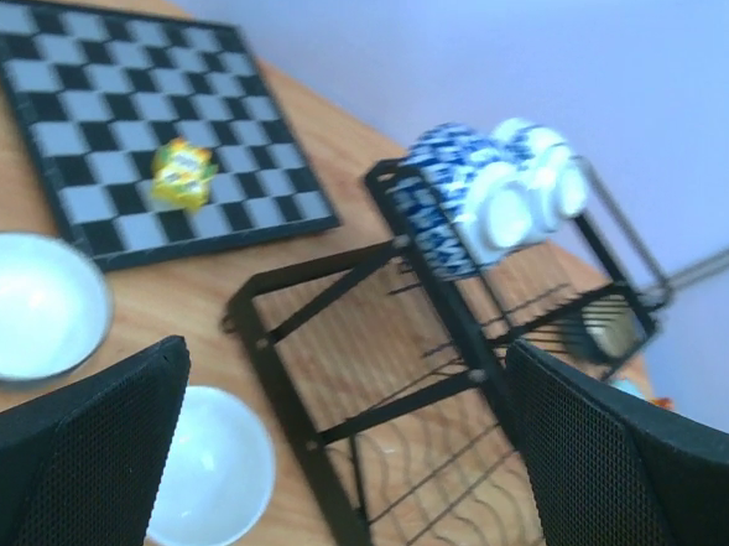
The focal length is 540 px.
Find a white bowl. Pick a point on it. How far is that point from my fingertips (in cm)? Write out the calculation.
Where the fingertips would meet: at (344, 348), depth ≈ 14.9 cm
White bowl: at (15, 297), depth ≈ 39.8 cm
Ahead = object depth - fingertip depth = 39.8 - 14.9 = 24.9 cm
Right of the fingertips ≈ -24.8 cm
Down from the fingertips ≈ -0.6 cm
Straight-line distance = sqrt(ahead^2 + right^2 + down^2) = sqrt(24.9^2 + (-24.8)^2 + (-0.6)^2) = 35.1 cm
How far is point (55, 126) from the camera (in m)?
0.488
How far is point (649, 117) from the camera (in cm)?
77.8
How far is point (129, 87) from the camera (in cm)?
56.1
